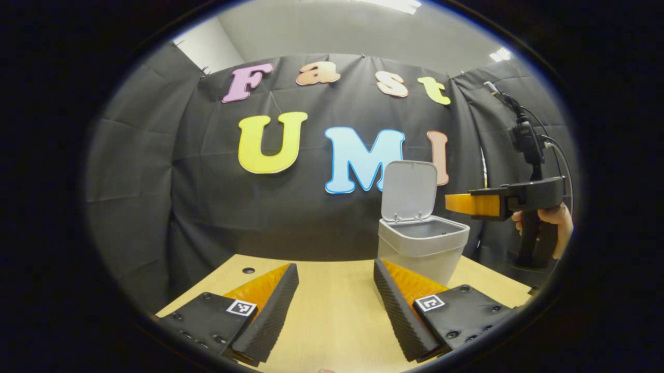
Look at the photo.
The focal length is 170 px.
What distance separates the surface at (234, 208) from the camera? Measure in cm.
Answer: 73.4 centimeters.
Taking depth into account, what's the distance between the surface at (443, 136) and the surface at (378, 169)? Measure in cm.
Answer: 50.2 centimeters.
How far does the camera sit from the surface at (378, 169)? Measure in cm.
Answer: 74.7 centimeters.
